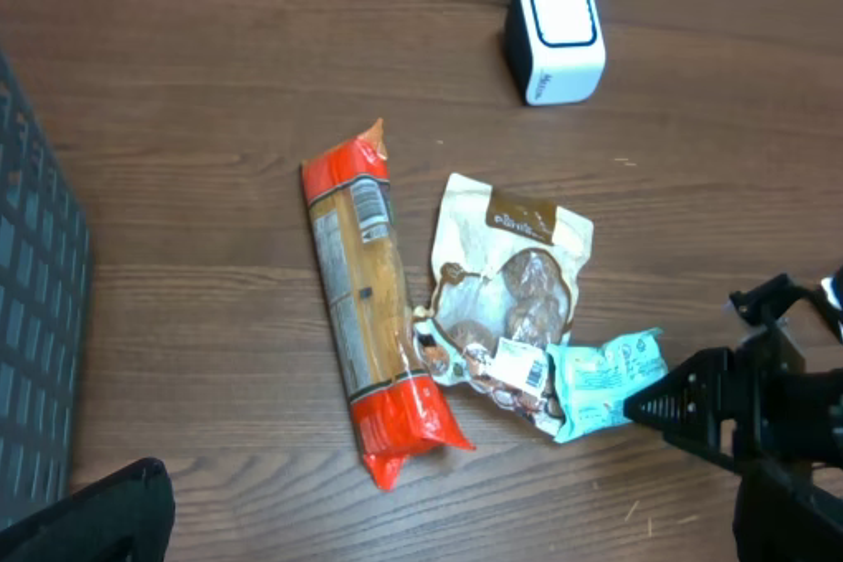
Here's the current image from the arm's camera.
jaw tip to the grey plastic basket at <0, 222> distance = 0.291 metres
fingertips to the orange-ended long packet at <400, 410> along approach axis = 0.243 metres
the small teal packet at <602, 372> left/right from fingers = right 0.134 metres
